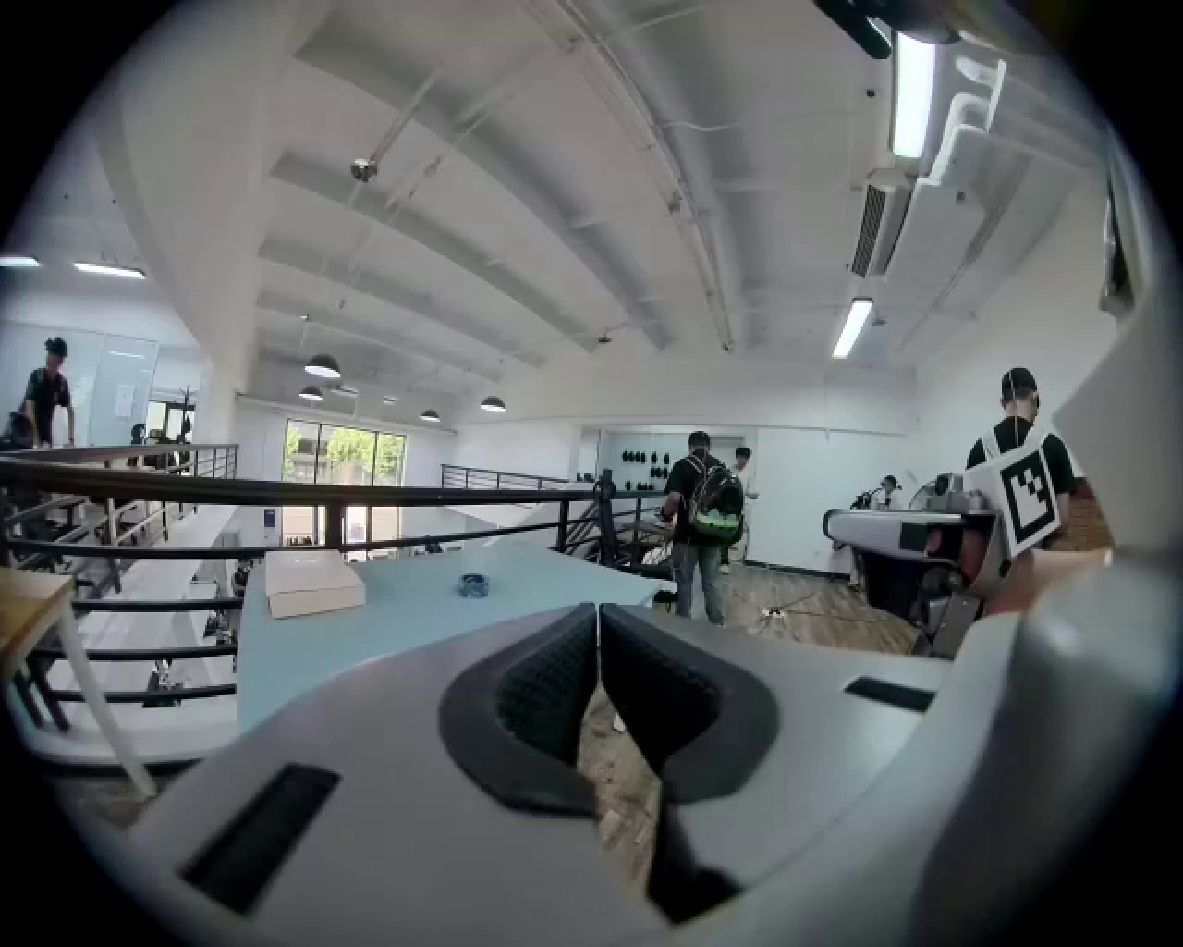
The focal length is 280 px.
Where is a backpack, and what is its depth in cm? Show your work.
Location: (705, 507)
Edge pixels: (715, 465), (715, 537)
Apparent span = 537 − 465 = 72 px
True span ≈ 50.4 cm
Depth = focal length × true span ÷ apparent span = 280 × 50.4 ÷ 72 = 196.0 cm
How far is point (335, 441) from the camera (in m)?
4.73
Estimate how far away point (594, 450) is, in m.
6.38
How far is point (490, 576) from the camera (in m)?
0.92
